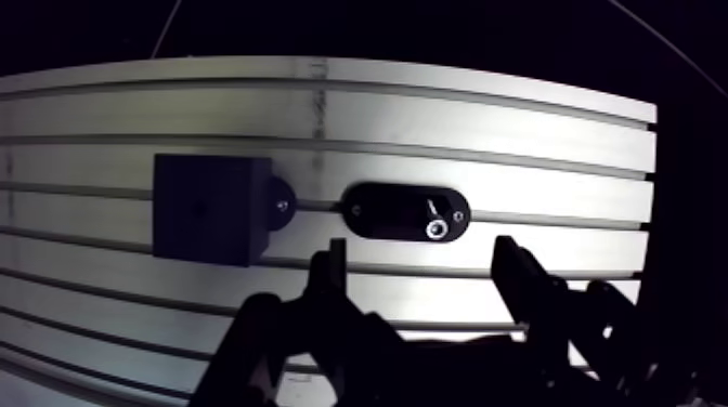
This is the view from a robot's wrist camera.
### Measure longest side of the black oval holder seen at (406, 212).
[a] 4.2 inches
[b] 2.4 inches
[a]

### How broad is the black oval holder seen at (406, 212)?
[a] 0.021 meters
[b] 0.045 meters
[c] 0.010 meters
[b]

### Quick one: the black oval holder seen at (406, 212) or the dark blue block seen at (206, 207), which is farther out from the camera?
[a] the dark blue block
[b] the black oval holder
[b]

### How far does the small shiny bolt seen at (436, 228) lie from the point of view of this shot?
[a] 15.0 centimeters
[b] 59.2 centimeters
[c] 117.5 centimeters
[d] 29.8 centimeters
[d]

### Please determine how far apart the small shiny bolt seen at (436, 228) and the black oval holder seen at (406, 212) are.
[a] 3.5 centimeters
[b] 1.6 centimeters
[a]

